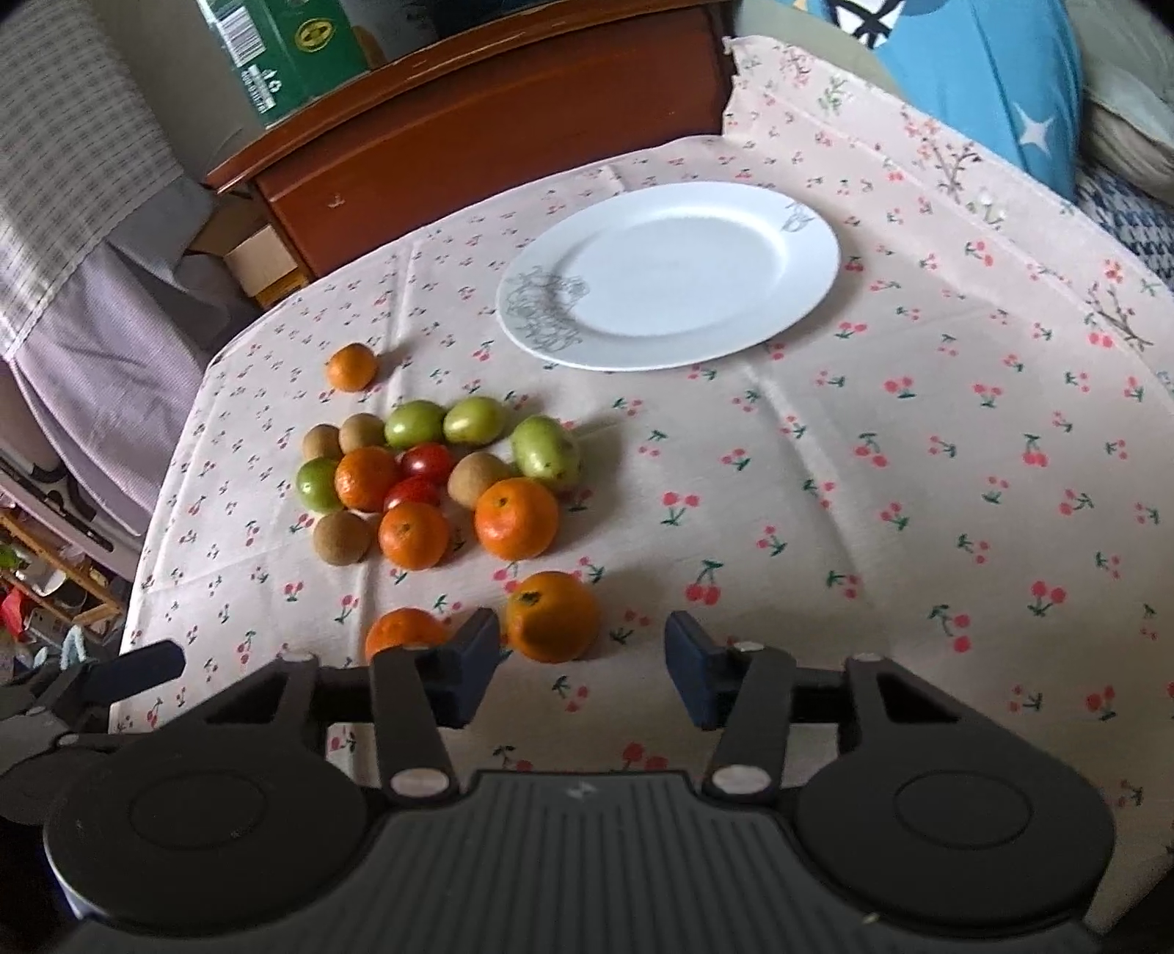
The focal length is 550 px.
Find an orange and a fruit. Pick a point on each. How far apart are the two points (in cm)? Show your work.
Orange: at (515, 518), depth ≈ 20.2 cm
Fruit: at (552, 610), depth ≈ 17.2 cm
Gap across the image ≈ 3.2 cm
Depth gap = 20.2 − 17.2 = 3.0 cm
Straight-line distance = √(gap across the image² + depth gap²) = √(3.2² + 3.0²) = 4.4 cm
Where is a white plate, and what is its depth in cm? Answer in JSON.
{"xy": [662, 276], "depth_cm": 30.3}
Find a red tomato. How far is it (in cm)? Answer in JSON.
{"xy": [430, 461], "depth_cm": 25.1}
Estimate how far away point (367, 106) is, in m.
0.34
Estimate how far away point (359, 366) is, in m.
0.32
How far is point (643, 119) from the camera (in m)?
0.41
